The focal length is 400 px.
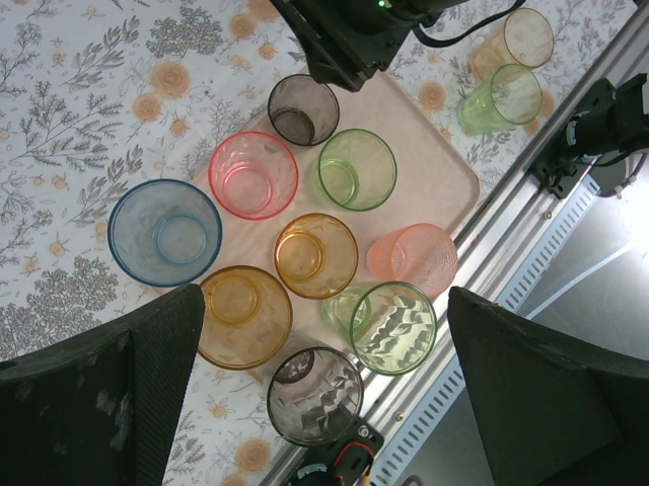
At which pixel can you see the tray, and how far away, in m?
[426, 172], 0.515 m

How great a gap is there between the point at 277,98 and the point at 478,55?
0.943ft

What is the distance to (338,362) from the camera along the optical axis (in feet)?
1.127

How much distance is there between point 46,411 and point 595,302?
692 millimetres

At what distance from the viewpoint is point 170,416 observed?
4.64 inches

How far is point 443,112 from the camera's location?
20.78 inches

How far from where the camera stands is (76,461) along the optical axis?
0.246ft

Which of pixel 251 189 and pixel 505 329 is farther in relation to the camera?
pixel 251 189

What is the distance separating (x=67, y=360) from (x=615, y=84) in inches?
30.69

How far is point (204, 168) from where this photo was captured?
0.447 metres

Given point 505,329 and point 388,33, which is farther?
point 388,33

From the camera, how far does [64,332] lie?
407mm

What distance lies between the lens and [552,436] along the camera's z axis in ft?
0.264

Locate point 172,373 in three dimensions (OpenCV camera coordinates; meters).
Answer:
(-0.044, 0.039, 0.119)

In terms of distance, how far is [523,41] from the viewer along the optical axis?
1.579 feet

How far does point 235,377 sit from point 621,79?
2.340 ft

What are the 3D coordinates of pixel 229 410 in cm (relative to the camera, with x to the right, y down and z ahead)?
(-10.3, 18.9, 44.8)

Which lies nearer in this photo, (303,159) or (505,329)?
(505,329)

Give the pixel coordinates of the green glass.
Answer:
[502, 96]
